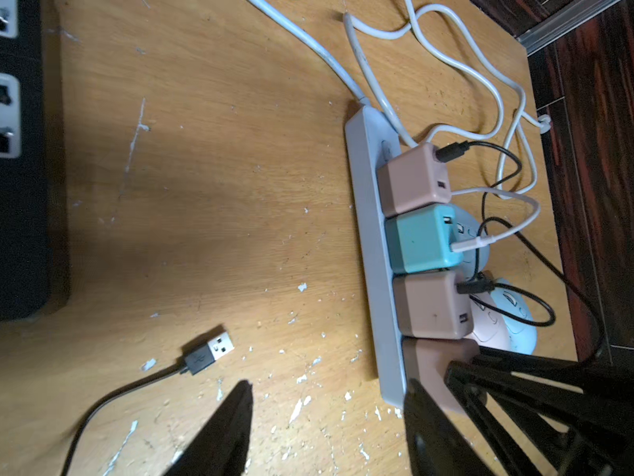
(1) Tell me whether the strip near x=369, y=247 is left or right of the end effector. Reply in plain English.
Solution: The strip near x=369, y=247 lies to the gripper's right.
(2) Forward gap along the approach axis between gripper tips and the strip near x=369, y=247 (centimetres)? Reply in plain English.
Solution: The approach-axis offset between the TCP and the strip near x=369, y=247 is 12.9 centimetres.
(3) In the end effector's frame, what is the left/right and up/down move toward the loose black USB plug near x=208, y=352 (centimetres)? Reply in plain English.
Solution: To line the gripper up with the loose black USB plug near x=208, y=352 in its own frame, it should move 6.8 centimetres to the left and 4.0 centimetres down.
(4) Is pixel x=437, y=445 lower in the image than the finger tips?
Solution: Yes.
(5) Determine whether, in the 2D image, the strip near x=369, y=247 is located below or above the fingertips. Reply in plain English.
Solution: In the 2D image, the strip near x=369, y=247 is above the fingertips.
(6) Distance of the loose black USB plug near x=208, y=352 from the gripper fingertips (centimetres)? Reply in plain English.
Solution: The loose black USB plug near x=208, y=352 is located 9.5 centimetres from the end effector's fingertips.
